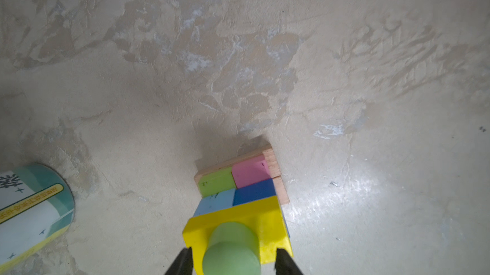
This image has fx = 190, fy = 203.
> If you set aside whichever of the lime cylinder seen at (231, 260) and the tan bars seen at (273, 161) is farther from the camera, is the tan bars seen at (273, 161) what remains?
no
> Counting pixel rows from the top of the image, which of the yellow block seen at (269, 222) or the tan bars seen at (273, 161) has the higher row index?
the yellow block
